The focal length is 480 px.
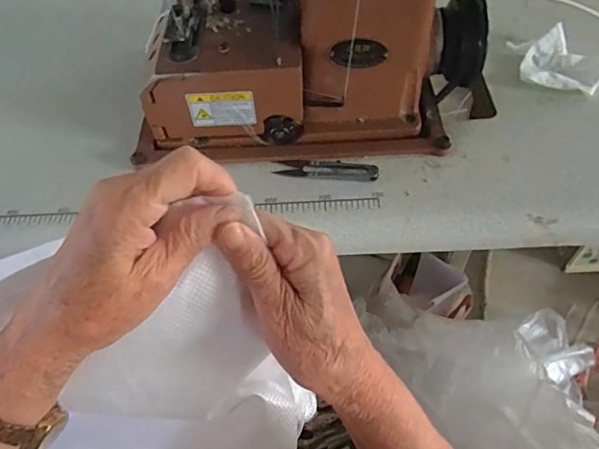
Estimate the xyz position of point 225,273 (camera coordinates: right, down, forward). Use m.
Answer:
(-0.042, 0.027, 0.268)

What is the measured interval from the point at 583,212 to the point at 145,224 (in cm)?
39.5

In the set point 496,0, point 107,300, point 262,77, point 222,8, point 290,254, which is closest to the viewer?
point 107,300

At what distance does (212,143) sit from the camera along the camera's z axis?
497mm

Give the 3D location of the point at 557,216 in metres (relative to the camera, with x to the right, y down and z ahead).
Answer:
(0.233, -0.007, 0.443)

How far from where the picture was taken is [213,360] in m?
0.294

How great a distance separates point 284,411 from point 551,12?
0.599m

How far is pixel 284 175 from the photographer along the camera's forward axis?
1.581 feet

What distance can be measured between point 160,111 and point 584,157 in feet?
1.363

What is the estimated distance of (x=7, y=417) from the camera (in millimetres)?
241

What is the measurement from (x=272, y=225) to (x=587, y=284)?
1.170 metres

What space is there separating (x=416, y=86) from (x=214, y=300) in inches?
12.79

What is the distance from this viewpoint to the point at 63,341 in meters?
0.230

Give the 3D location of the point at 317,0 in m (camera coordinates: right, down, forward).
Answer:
(0.014, -0.188, 0.406)

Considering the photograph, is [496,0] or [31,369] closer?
[31,369]

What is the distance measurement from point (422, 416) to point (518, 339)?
53.9 centimetres

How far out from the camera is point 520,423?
2.280 feet

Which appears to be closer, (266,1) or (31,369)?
(31,369)

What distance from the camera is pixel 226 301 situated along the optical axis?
274 mm

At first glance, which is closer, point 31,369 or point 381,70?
point 31,369

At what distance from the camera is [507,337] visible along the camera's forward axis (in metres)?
0.761

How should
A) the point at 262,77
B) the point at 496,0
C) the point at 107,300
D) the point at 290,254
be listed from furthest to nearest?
the point at 496,0, the point at 262,77, the point at 290,254, the point at 107,300

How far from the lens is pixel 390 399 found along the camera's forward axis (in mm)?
269
